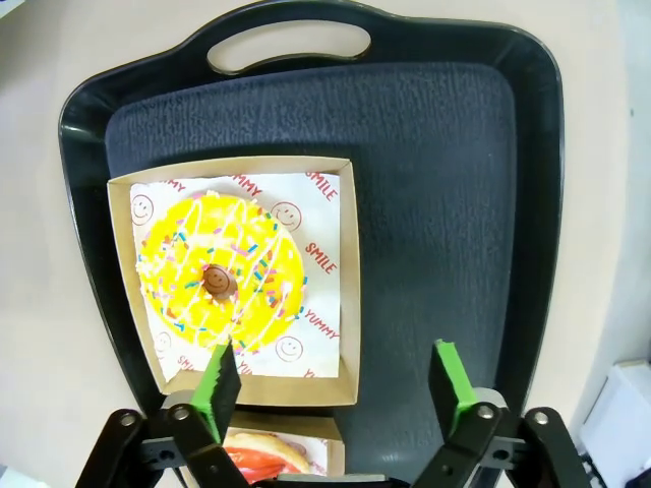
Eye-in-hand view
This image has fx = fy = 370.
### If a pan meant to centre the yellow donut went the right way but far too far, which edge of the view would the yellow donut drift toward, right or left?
Right.

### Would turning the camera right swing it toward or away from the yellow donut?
Away from.

